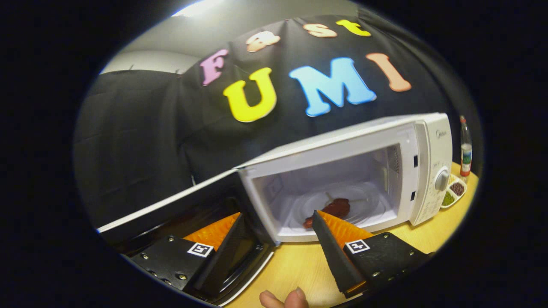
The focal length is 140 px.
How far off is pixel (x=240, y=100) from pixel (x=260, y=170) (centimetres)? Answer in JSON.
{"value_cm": 65.1}
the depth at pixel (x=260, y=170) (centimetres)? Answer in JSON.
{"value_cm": 20.6}
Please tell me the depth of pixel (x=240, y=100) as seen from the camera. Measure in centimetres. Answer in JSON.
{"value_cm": 69.1}
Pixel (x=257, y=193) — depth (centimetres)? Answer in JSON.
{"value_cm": 22.9}
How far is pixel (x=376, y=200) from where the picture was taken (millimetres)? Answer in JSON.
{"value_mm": 261}
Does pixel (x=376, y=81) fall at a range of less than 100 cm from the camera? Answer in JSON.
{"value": true}
